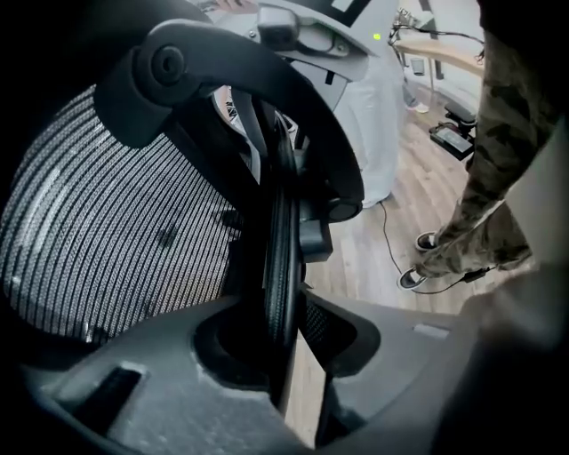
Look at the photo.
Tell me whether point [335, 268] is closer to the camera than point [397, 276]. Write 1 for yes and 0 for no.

0

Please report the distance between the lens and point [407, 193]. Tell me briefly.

The picture puts point [407, 193] at a depth of 720 millimetres.

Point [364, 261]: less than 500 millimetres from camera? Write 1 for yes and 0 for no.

0

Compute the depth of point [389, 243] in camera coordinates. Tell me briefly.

In camera coordinates, point [389, 243] has a depth of 699 millimetres.

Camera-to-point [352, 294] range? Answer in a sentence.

The distance between the camera and point [352, 294] comes out to 713 millimetres.

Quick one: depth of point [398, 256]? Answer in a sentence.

From where the picture was taken, point [398, 256] is about 642 millimetres away.

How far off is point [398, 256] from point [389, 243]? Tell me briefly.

The distance of point [389, 243] from point [398, 256] is about 97 millimetres.

